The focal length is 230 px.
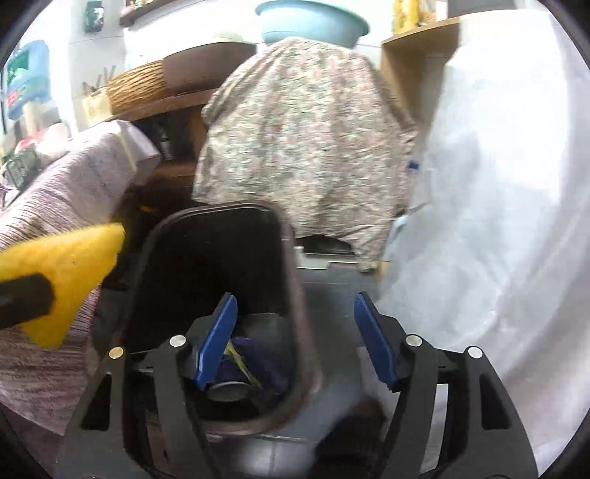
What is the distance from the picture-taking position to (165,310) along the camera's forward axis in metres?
0.281

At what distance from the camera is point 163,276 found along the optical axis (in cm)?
29.1

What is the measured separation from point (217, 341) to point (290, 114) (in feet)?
1.709

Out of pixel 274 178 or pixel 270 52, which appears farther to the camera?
pixel 274 178

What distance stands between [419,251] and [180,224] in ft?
1.306

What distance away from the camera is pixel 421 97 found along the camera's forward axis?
2.263ft

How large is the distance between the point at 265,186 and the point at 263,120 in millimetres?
189

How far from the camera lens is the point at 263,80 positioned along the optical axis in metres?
0.422

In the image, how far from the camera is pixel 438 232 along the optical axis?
0.283 metres

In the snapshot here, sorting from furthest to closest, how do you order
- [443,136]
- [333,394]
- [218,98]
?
[333,394], [218,98], [443,136]

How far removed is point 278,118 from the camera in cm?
48.8

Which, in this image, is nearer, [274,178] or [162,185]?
[274,178]

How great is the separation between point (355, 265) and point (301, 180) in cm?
45.3

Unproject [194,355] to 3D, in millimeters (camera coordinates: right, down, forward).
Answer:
(-36, 42, 67)

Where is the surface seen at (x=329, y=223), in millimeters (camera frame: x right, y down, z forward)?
(98, -44, 660)

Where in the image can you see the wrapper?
[239,363]

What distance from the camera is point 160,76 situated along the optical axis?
1.583 ft

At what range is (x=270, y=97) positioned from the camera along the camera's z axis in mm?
448
